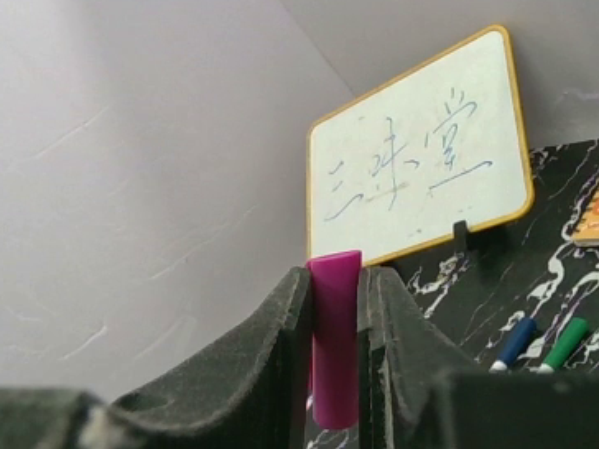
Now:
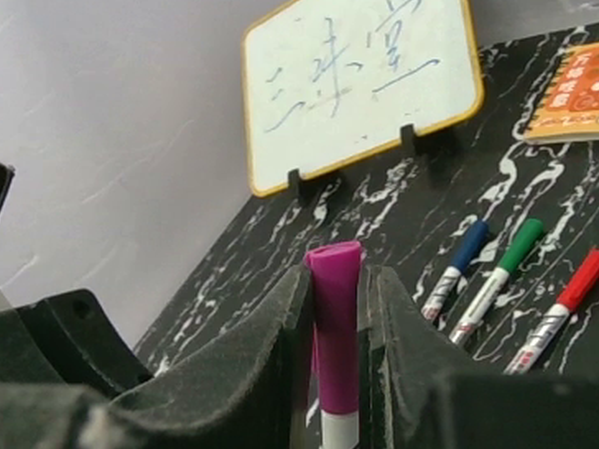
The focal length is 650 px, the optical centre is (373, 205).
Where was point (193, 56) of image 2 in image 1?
[261, 147]
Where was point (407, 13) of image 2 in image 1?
[463, 117]
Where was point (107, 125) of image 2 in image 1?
[179, 208]
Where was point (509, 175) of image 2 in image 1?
[557, 274]
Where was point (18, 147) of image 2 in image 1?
[100, 224]
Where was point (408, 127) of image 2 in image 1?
[461, 223]
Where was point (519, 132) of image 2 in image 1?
[567, 233]
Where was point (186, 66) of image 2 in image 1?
[255, 156]
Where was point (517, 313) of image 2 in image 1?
hidden
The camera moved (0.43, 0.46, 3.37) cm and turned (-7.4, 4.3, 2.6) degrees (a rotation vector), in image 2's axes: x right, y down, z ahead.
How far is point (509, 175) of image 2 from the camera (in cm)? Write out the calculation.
Match in image 1: (557, 274)
Lens distortion: small
With the camera's turn undone = (557, 274) rotated by (7.4, -4.3, -2.6) degrees = (506, 182)
Parallax in y = 182 − 175 = 7 px, too small to triangulate
Depth by eye ≈ 50.0 cm
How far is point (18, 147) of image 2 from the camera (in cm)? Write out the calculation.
Match in image 1: (100, 224)
Lens distortion: small
With the camera's turn undone = (100, 224) rotated by (7.4, -4.3, -2.6) degrees = (39, 153)
Parallax in x = 39 − 18 = 21 px
Pixels from centre = 39 − 373 = -334 px
Depth = (focal length × move right − pixels from centre × move ahead) / parallax = (650 × 0.43 − (-334) × 3.37) / 21 = (279.5 − (-1125.58)) / 21 = 1405.08 / 21 = 66.9 cm
